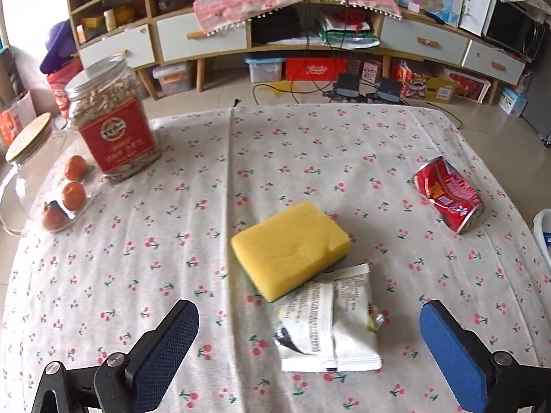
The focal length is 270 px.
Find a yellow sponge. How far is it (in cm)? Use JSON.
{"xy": [291, 246], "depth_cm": 21.4}
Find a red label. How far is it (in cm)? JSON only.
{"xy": [118, 137], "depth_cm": 23.9}
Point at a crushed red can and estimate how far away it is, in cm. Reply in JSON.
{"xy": [444, 187], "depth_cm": 27.5}
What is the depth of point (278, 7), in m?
0.744
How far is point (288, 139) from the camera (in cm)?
34.1
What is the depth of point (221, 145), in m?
0.318
